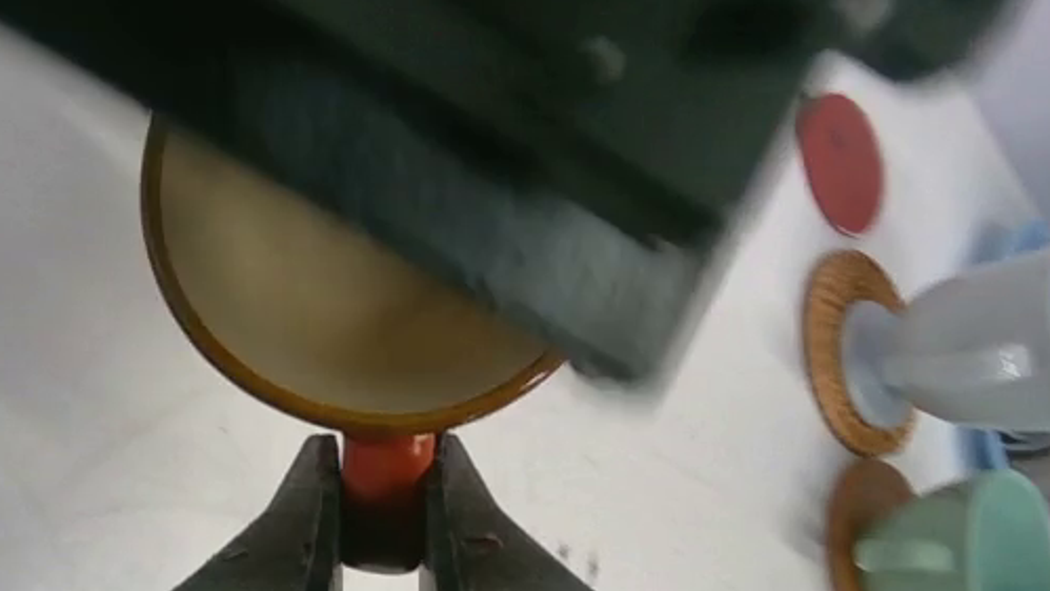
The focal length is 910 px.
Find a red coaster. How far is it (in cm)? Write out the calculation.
Position in the image: (840, 154)
Edge pixels: (827, 94), (858, 234)
Apparent span = sqrt((858 - 827)**2 + (234 - 94)**2) = 143 px
Real span ~ 7.6 cm
Distance from the camera = focal length * real span / apparent span = 910 * 7.6 / 143 = 48.4 cm
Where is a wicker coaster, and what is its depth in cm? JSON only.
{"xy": [846, 280], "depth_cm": 45.3}
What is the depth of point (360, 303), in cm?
12.1
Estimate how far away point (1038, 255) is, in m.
0.385
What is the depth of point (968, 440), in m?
0.519
